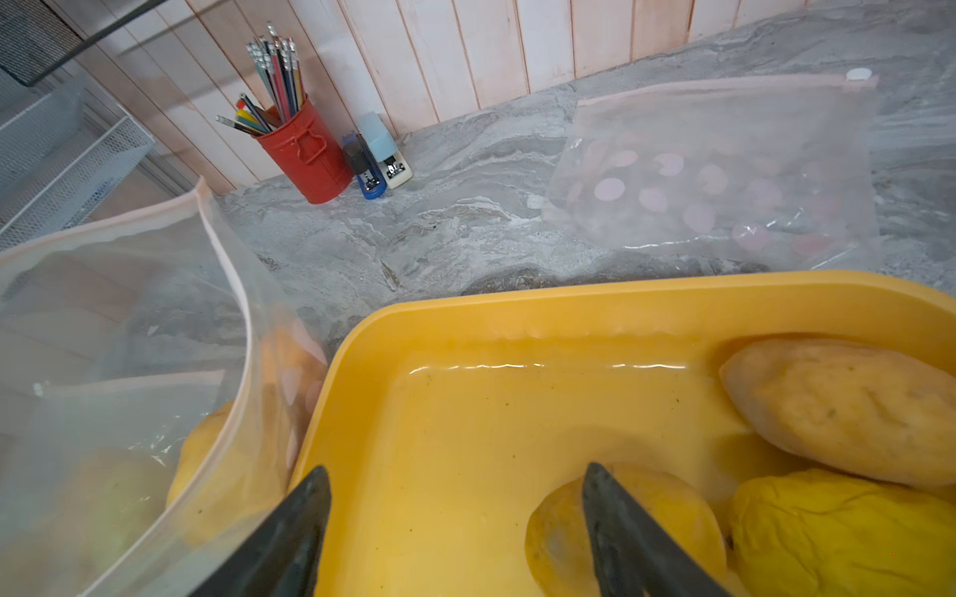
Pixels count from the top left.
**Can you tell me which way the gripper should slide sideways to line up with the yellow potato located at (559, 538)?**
Right

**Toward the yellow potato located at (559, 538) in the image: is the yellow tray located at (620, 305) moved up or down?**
Down

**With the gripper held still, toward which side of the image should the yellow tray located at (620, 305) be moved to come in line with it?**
Left

